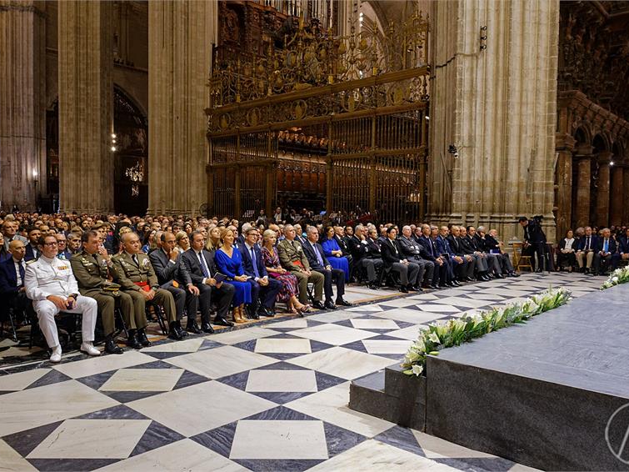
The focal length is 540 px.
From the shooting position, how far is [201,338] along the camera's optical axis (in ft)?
19.1

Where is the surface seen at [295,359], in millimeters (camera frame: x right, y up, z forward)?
(-178, -1150, 4984)

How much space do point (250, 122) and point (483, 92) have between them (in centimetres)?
796

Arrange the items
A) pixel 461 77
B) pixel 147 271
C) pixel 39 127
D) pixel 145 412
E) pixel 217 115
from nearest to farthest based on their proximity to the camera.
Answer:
pixel 145 412 → pixel 147 271 → pixel 461 77 → pixel 217 115 → pixel 39 127

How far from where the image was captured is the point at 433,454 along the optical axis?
3028mm

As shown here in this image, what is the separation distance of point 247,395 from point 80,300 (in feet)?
6.85

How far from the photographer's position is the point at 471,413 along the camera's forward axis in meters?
3.09

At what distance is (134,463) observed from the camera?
9.49ft

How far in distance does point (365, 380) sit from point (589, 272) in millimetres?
11197

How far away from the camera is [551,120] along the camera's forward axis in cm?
1250

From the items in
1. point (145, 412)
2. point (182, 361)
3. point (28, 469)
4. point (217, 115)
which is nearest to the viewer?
point (28, 469)

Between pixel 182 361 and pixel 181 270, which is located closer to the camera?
pixel 182 361

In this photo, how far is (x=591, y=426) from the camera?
2614 mm

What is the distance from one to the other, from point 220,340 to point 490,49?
9556mm

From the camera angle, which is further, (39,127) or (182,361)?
(39,127)

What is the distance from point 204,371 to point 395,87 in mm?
10375

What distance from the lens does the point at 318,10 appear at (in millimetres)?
24734

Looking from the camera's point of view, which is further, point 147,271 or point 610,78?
point 610,78

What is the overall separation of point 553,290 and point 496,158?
299 inches

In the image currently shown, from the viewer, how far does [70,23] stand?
21867mm

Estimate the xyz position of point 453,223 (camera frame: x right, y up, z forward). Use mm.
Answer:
(3104, 288, 11963)

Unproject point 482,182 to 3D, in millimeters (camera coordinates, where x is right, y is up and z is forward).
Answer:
(3794, 1212, 12089)

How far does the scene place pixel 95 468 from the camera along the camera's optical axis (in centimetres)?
283
